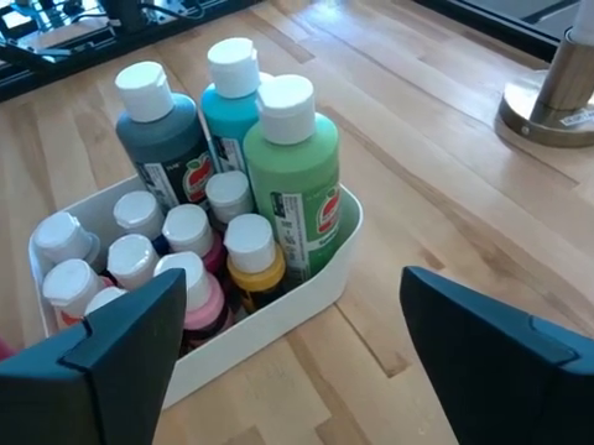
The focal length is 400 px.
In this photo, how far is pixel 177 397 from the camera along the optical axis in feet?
0.843

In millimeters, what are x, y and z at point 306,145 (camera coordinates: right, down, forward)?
(4, -38, 198)

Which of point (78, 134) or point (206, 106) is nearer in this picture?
point (206, 106)

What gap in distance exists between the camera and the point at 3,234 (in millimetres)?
372

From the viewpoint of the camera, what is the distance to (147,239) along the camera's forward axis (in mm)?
223

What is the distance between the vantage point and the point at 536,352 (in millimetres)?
67

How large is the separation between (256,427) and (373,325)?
0.337 feet

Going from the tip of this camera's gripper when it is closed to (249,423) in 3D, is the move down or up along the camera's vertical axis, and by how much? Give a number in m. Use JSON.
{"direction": "down", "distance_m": 0.109}

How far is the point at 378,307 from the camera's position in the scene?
0.974 ft

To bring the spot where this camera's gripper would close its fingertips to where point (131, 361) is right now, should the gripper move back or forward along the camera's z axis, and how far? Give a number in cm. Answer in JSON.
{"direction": "back", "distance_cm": 4.1}

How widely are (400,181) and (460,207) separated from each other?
56 mm

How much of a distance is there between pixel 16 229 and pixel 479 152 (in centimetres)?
44.9

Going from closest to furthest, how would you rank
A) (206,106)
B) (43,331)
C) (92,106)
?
(206,106) < (43,331) < (92,106)

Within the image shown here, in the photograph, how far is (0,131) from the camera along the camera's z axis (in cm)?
48.4

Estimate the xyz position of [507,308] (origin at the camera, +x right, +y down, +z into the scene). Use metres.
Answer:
(0.042, 0.017, 0.085)

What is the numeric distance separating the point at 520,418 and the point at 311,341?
222mm

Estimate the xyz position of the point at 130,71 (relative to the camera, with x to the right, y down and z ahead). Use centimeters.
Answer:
(-9.2, -8.4, 21.6)

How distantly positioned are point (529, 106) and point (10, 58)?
618 mm

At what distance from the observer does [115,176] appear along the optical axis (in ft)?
1.345

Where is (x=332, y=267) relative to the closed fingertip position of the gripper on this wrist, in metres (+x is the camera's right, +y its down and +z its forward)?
(0.019, 0.010, 0.143)

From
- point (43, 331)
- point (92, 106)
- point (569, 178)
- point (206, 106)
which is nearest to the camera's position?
point (206, 106)

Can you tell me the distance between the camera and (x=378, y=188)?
1.208 feet

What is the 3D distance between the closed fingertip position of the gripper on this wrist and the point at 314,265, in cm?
14.9

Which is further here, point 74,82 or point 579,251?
point 74,82

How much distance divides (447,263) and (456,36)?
0.342 metres

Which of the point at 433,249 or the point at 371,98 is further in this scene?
the point at 371,98

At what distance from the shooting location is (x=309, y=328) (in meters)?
0.291
